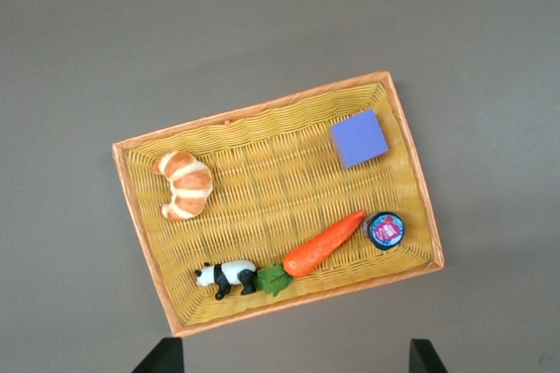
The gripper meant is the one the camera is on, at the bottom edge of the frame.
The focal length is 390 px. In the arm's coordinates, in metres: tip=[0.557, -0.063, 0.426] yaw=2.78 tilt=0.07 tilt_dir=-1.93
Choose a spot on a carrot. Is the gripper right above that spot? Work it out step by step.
Carrot: at (302, 259)
Going straight down, the gripper lands at: (314, 254)
Error right in the picture ≈ -0.016 m
Error up in the picture ≈ -0.006 m
Picture right, in the arm's axes = (cos(yaw), sin(yaw)) = (cos(2.78), sin(2.78)) = (-0.935, 0.354)
Picture up, in the arm's axes = (-sin(yaw), cos(yaw)) = (-0.354, -0.935)
Move = error right × picture right + error up × picture up = -0.016 × (-0.935, 0.354) + (-0.006) × (-0.354, -0.935) = (0.017, 0.000) m
New position = tip + move = (0.557, -0.063) + (0.017, 0.000) = (0.574, -0.063) m
Distance to move = √(0.017² + 0.000²) = 0.017 m
Lined up (within 0.02 m)? 0.017 < 0.02, so yes
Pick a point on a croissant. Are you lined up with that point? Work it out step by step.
Croissant: at (188, 177)
Going straight down, the gripper lands at: (314, 254)
Error right in the picture ≈ -0.171 m
Error up in the picture ≈ 0.113 m
Picture right, in the arm's axes = (cos(yaw), sin(yaw)) = (cos(2.78), sin(2.78)) = (-0.935, 0.354)
Picture up, in the arm's axes = (-sin(yaw), cos(yaw)) = (-0.354, -0.935)
Move = error right × picture right + error up × picture up = -0.171 × (-0.935, 0.354) + 0.113 × (-0.354, -0.935) = (0.120, -0.166) m
New position = tip + move = (0.557, -0.063) + (0.120, -0.166) = (0.677, -0.229) m
Distance to move = √(0.120² + (-0.166)²) = 0.205 m
Lined up (within 0.02 m)? 0.205 ≥ 0.02, so no
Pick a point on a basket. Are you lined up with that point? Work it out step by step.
Basket: at (282, 186)
Going straight down, the gripper lands at: (314, 254)
Error right in the picture ≈ -0.046 m
Error up in the picture ≈ 0.099 m
Picture right, in the arm's axes = (cos(yaw), sin(yaw)) = (cos(2.78), sin(2.78)) = (-0.935, 0.354)
Picture up, in the arm's axes = (-sin(yaw), cos(yaw)) = (-0.354, -0.935)
Move = error right × picture right + error up × picture up = -0.046 × (-0.935, 0.354) + 0.099 × (-0.354, -0.935) = (0.008, -0.109) m
New position = tip + move = (0.557, -0.063) + (0.008, -0.109) = (0.565, -0.172) m
Distance to move = √(0.008² + (-0.109)²) = 0.109 m
Lined up (within 0.02 m)? 0.109 ≥ 0.02, so no
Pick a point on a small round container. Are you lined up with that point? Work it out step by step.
Small round container: at (384, 227)
Going straight down, the gripper lands at: (314, 254)
Error right in the picture ≈ 0.093 m
Error up in the picture ≈ 0.039 m
Picture right, in the arm's axes = (cos(yaw), sin(yaw)) = (cos(2.78), sin(2.78)) = (-0.935, 0.354)
Picture up, in the arm's axes = (-sin(yaw), cos(yaw)) = (-0.354, -0.935)
Move = error right × picture right + error up × picture up = 0.093 × (-0.935, 0.354) + 0.039 × (-0.354, -0.935) = (-0.101, -0.004) m
New position = tip + move = (0.557, -0.063) + (-0.101, -0.004) = (0.456, -0.067) m
Distance to move = √((-0.101)² + (-0.004)²) = 0.101 m
Lined up (within 0.02 m)? 0.101 ≥ 0.02, so no
